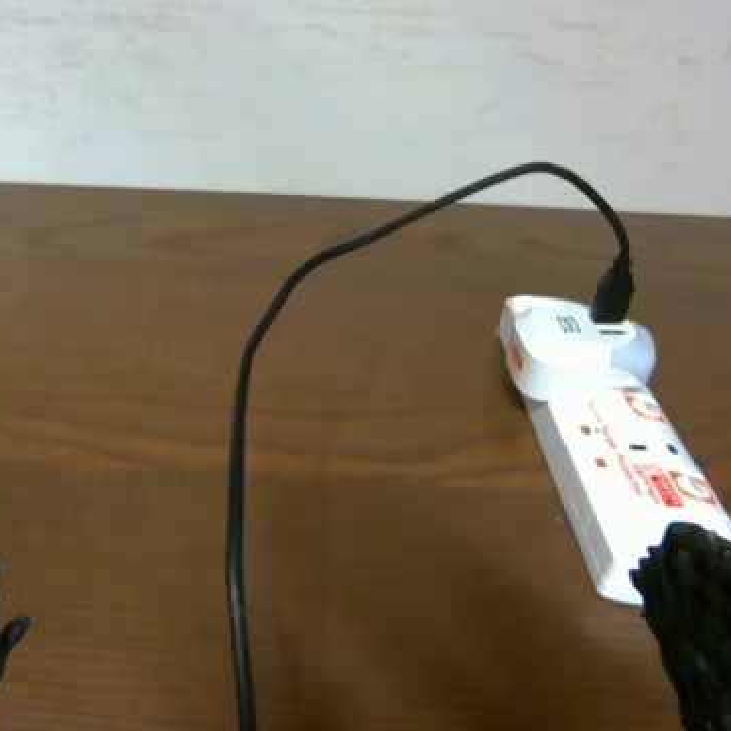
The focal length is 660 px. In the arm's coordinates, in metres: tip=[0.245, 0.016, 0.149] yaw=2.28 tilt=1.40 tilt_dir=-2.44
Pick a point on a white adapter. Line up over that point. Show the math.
White adapter: at (626, 474)
Going straight down, the gripper lands: below the image
Offset right in the image ≈ 0.147 m
Offset up in the image ≈ 0.149 m
Image right, in the arm's axes = (cos(yaw), sin(yaw)) = (cos(2.28), sin(2.28)) = (-0.651, 0.759)
Image up, in the arm's axes = (-sin(yaw), cos(yaw)) = (-0.759, -0.651)
Move = offset right × image right + offset up × image up = 0.147 × (-0.651, 0.759) + 0.149 × (-0.759, -0.651) = (-0.209, 0.015) m
Target = tip + move = (0.245, 0.016) + (-0.209, 0.015) = (0.036, 0.031) m
Length of the move = √((-0.209)² + 0.015²) = 0.210 m
Lined up to begin with (within 0.02 m)? 0.210 ≥ 0.02, so no
